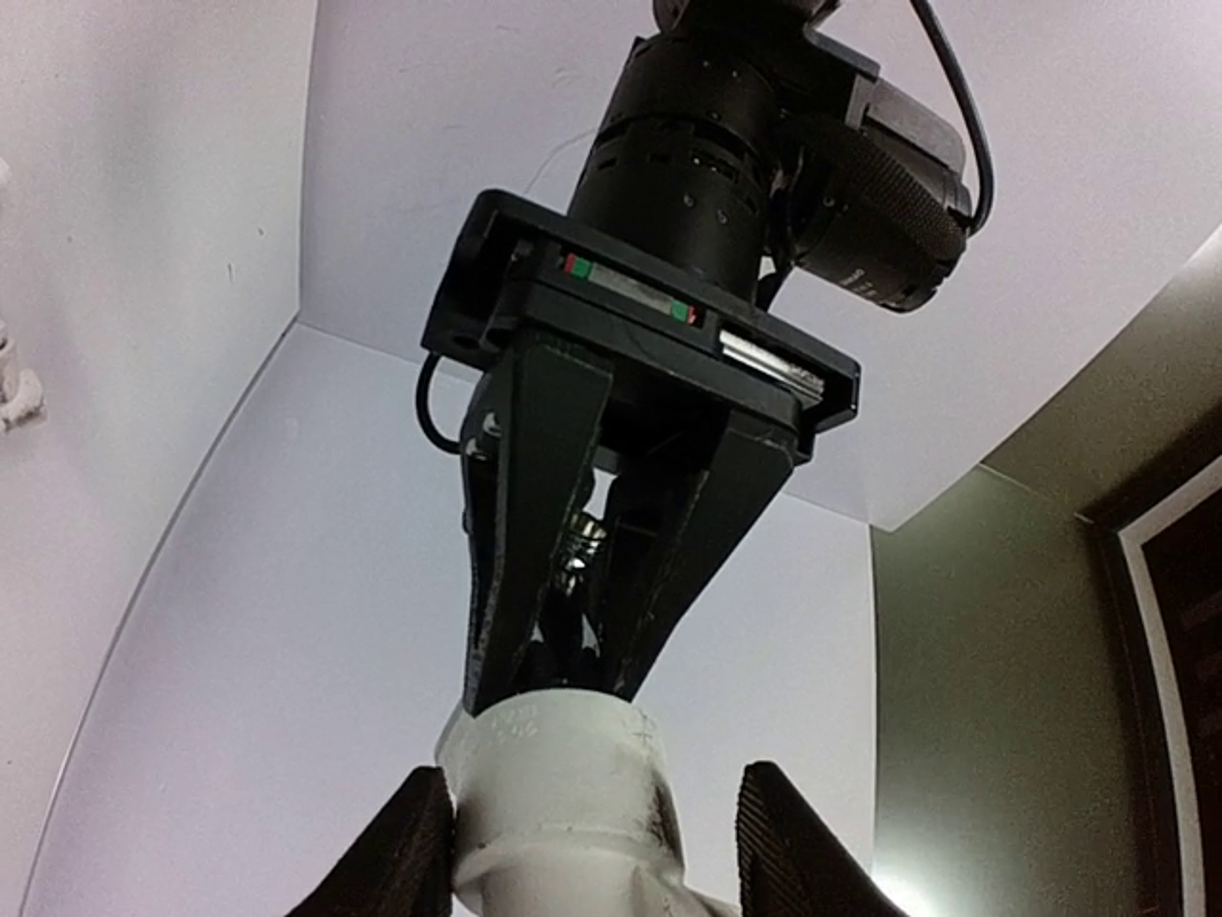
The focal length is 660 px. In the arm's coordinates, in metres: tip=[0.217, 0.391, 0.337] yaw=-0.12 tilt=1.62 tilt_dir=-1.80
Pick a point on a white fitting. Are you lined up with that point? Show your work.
White fitting: at (566, 810)
Where the gripper would land if lowered vertically: (523, 772)
Offset right in the image ≈ 0.006 m
Offset up in the image ≈ 0.008 m (as if seen from straight overhead; perspective puts the point's pixel below the landing spot)
Image right, in the arm's axes = (cos(yaw), sin(yaw)) = (cos(-0.12), sin(-0.12)) = (0.993, -0.120)
Image up, in the arm's axes = (-sin(yaw), cos(yaw)) = (0.120, 0.993)
Move = offset right × image right + offset up × image up = 0.006 × (0.993, -0.120) + 0.008 × (0.120, 0.993) = (0.007, 0.007) m
New position = tip + move = (0.217, 0.391) + (0.007, 0.007) = (0.224, 0.398) m
Length of the move = √(0.007² + 0.007²) = 0.010 m
Lined up (within 0.02 m)? 0.010 < 0.02, so yes
